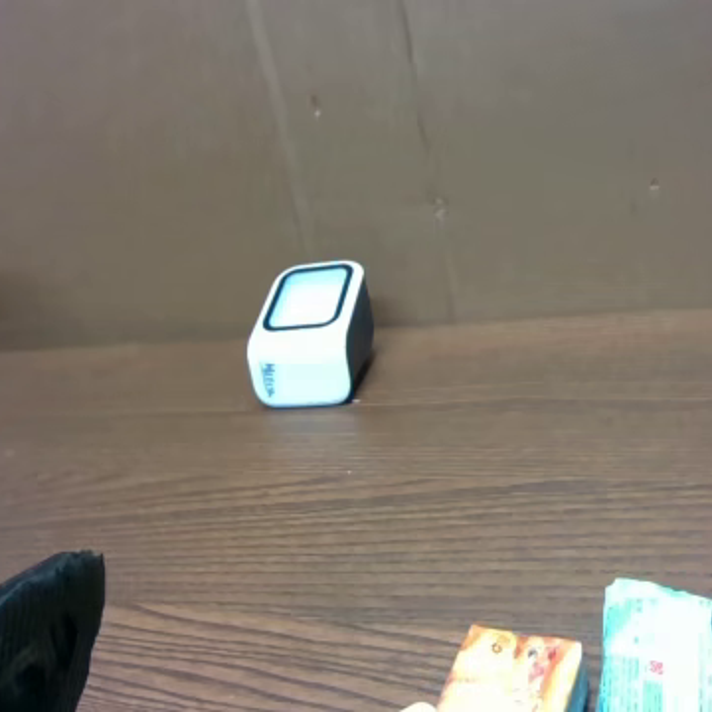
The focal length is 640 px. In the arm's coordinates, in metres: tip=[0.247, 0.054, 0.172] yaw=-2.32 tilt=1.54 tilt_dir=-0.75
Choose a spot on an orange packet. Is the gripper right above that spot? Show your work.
Orange packet: pixel (517, 673)
Spot straight below the gripper: below the picture
Gap right in the picture ≈ 0.014 m
Gap up in the picture ≈ 0.105 m
Picture right, in the arm's axes = (cos(yaw), sin(yaw)) = (cos(-2.32), sin(-2.32)) = (-0.681, -0.732)
Picture up, in the arm's axes = (-sin(yaw), cos(yaw)) = (0.732, -0.681)
Move = gap right × picture right + gap up × picture up = 0.014 × (-0.681, -0.732) + 0.105 × (0.732, -0.681) = (0.067, -0.082) m
Goal = tip + move = (0.247, 0.054) + (0.067, -0.082) = (0.314, -0.028) m
Length of the move = √(0.067² + (-0.082)²) = 0.106 m
Lined up (within 0.02 m)? 0.106 ≥ 0.02, so no
